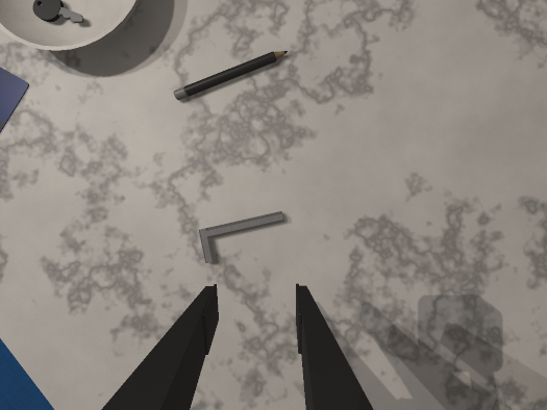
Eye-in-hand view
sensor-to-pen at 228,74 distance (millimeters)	221
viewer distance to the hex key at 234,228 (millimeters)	222
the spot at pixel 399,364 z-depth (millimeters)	224
